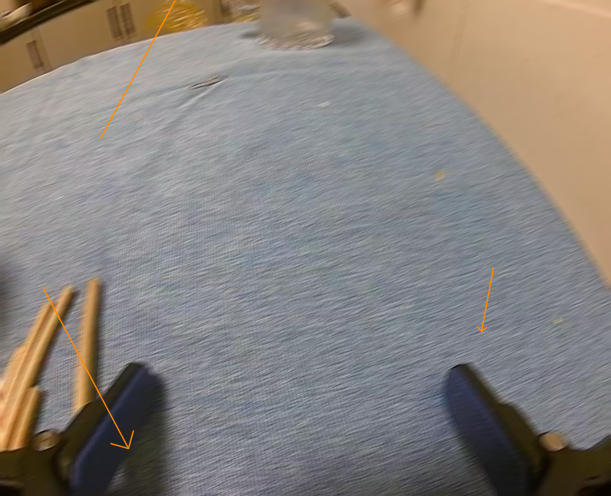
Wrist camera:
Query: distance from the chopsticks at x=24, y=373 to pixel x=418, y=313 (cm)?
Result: 15.3
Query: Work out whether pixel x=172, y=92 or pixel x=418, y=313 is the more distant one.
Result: pixel x=172, y=92
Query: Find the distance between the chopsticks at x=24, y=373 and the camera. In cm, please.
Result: 9.4
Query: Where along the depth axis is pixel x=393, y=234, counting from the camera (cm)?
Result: 14.3
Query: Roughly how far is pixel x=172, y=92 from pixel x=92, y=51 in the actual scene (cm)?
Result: 121.6
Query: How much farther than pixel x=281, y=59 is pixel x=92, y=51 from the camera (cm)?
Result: 71.4
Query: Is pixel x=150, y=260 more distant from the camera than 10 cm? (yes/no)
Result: Yes.
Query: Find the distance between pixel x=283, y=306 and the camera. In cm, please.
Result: 12.1
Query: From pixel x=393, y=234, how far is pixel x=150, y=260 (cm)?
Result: 10.2
